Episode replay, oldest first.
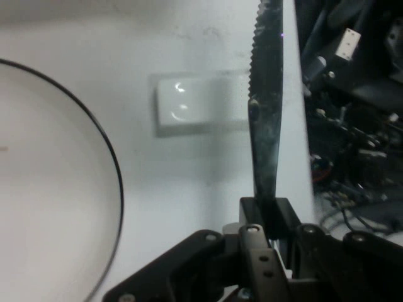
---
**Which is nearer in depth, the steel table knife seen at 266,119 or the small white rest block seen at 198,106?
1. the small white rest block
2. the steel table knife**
2. the steel table knife

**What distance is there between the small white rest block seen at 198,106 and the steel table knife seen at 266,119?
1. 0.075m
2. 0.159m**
1. 0.075m

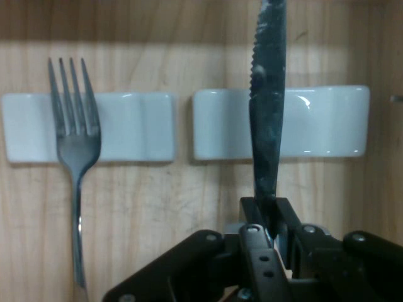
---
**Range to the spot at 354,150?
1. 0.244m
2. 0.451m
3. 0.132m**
1. 0.244m

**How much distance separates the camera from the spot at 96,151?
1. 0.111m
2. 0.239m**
2. 0.239m

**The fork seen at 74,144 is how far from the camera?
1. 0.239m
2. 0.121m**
1. 0.239m

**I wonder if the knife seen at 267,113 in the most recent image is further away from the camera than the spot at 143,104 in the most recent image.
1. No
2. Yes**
1. No

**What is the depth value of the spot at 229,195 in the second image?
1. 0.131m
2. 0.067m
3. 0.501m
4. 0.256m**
4. 0.256m

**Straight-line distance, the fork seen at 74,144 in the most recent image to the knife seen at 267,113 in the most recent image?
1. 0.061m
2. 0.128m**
2. 0.128m

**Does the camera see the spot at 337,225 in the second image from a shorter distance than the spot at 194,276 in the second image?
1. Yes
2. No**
2. No

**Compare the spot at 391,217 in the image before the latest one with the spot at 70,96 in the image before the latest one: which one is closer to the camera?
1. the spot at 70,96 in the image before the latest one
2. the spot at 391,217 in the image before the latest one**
1. the spot at 70,96 in the image before the latest one

